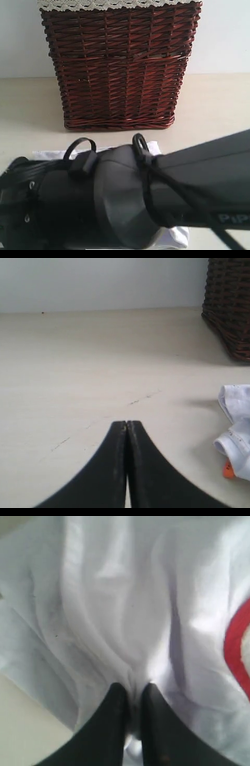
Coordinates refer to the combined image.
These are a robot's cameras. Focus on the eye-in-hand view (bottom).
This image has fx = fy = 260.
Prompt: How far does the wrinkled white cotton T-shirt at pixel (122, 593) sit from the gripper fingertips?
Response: 5.7 centimeters

